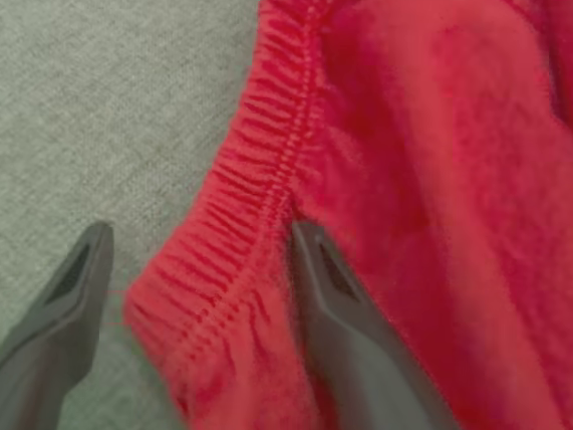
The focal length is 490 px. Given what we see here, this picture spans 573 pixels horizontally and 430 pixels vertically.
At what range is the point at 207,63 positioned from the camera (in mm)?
136

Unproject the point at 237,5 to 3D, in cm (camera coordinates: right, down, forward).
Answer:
(-1.5, -6.6, 15.0)

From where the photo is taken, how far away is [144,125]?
123 mm

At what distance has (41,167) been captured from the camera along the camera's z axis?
11.3 centimetres

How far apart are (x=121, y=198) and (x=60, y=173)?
0.018m

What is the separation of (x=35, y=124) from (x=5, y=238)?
0.034m

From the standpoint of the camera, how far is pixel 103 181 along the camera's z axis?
0.114m

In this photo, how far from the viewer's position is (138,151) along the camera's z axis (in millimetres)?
119

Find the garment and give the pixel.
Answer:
(456,143)

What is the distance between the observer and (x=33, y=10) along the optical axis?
0.140 meters

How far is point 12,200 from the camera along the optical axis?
4.25 inches

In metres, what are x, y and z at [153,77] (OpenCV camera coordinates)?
(-0.037, -0.039, 0.132)

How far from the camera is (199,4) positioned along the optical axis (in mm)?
148
